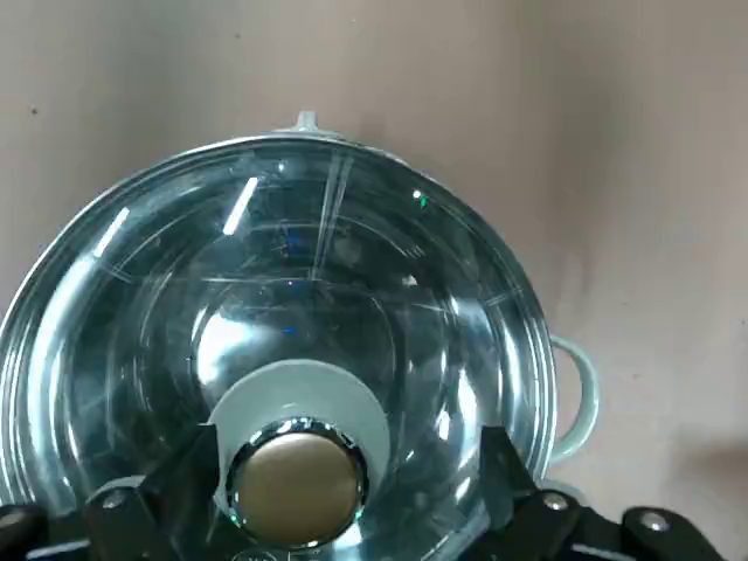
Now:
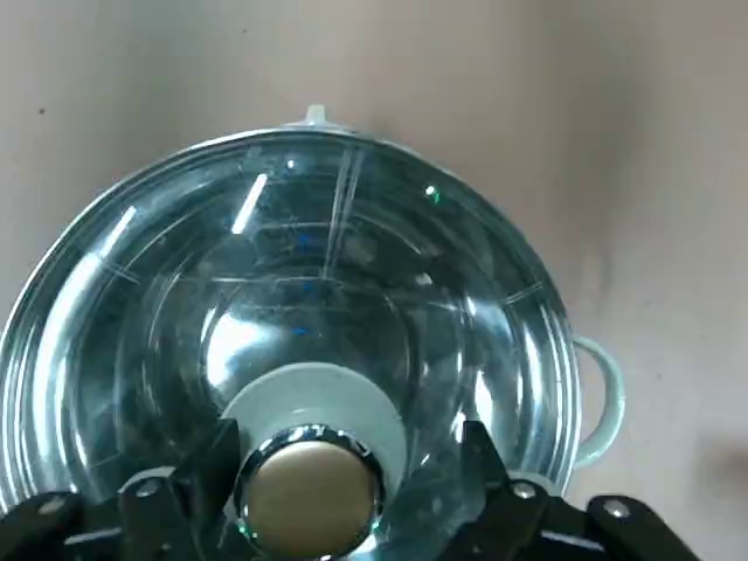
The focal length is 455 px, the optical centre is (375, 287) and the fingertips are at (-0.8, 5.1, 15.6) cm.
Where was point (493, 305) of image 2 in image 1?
[476, 306]
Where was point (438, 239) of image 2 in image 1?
[423, 242]
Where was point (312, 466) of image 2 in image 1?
[301, 457]
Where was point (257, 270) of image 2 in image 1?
[248, 271]
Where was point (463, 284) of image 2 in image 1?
[447, 286]
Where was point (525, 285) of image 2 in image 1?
[505, 288]
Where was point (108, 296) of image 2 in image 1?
[101, 295]
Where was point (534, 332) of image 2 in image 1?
[514, 332]
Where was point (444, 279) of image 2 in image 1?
[428, 281]
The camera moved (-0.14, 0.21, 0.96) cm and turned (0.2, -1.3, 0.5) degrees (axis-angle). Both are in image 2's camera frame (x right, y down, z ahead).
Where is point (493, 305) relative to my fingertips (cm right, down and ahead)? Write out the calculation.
Same point in image 1: (476, 306)
Lens distortion: small
Corrected for the turn = (476, 306) rotated by (-0.2, 1.3, -0.5) degrees = (487, 307)
Shift in x = 487 - 493 = -6 px, too small to triangulate
Depth: about 20.8 cm
Right of the camera = (x - centre x) * depth / focal length = (493 - 375) * 20.8 / 455 = 5.4 cm
Down from the camera = (y - centre y) * depth / focal length = (305 - 287) * 20.8 / 455 = 0.8 cm
From the fingertips = (right, down, depth) - fingertips = (5.4, 0.8, 20.8) - (-0.8, 5.1, 15.6) = (6.2, -4.3, 5.2) cm
Would the fingertips close on that exact spot? no
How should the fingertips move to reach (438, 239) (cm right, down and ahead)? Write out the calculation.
Same point in image 1: (423, 242)
Lens distortion: small
Corrected for the turn = (423, 242) rotated by (-0.2, 1.3, -0.5) degrees = (433, 243)
Shift in x = 433 - 438 = -5 px, too small to triangulate
Depth: about 20.9 cm
Right of the camera = (x - centre x) * depth / focal length = (438 - 375) * 20.9 / 455 = 2.9 cm
Down from the camera = (y - centre y) * depth / focal length = (239 - 287) * 20.9 / 455 = -2.2 cm
From the fingertips = (right, down, depth) - fingertips = (2.9, -2.2, 20.9) - (-0.8, 5.1, 15.6) = (3.7, -7.3, 5.3) cm
Would the fingertips close on that exact spot? no
